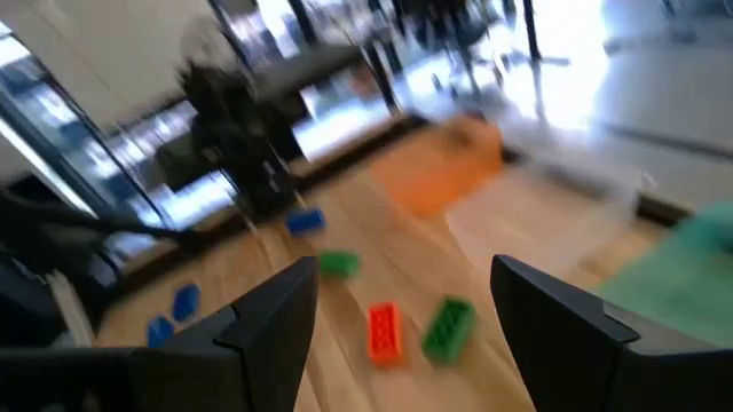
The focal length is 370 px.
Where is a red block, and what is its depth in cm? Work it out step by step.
Pixel: (384, 333)
Edges: (383, 304), (387, 368)
Apparent size = sqrt((387 - 383)**2 + (368 - 304)**2) = 64 px
Physical size ~ 6.8 cm
Depth = focal length * physical size / apparent size = 370 * 6.8 / 64 = 39.3 cm
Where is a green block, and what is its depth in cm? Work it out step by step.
Pixel: (447, 326)
Edges: (432, 362), (466, 301)
Apparent size = sqrt((466 - 432)**2 + (362 - 301)**2) = 70 px
Physical size ~ 7.1 cm
Depth = focal length * physical size / apparent size = 370 * 7.1 / 70 = 37.5 cm
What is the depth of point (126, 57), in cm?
251.3
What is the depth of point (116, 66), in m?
2.52
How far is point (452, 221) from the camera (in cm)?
45.9
